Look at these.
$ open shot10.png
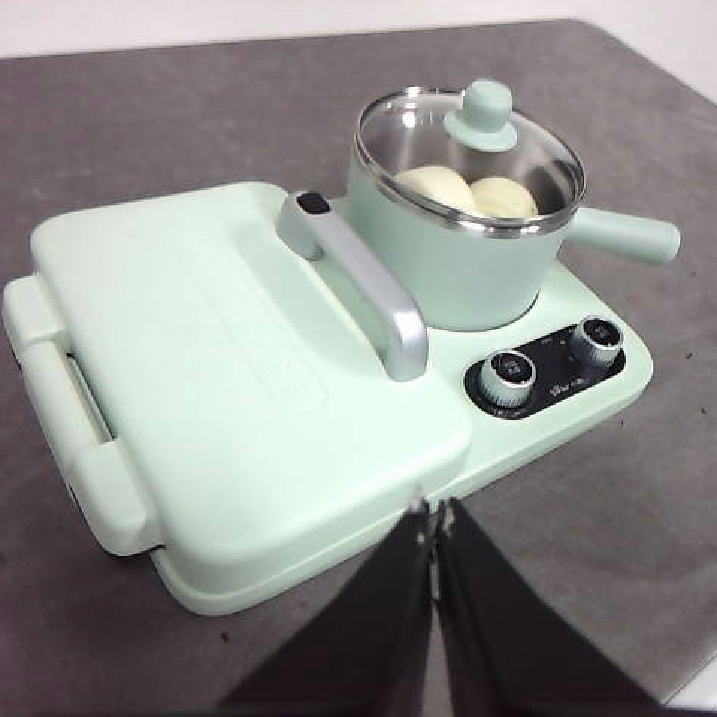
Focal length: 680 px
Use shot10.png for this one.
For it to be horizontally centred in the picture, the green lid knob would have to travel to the left.
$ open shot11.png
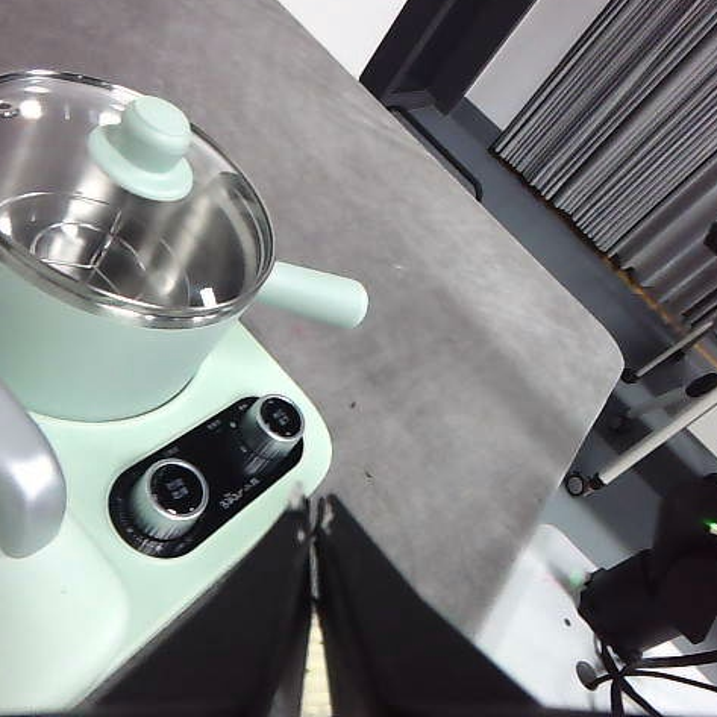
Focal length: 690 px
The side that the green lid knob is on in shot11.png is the left.
